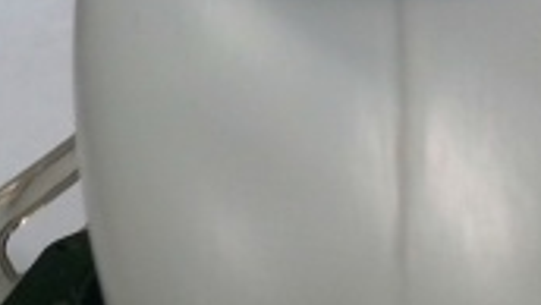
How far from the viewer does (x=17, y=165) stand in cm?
30.3

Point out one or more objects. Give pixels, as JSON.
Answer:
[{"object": "blue-capped white bottle", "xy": [385, 253]}]

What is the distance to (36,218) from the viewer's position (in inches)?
8.15

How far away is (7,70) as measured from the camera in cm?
34.2

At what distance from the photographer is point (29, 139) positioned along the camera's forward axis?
31.3 cm
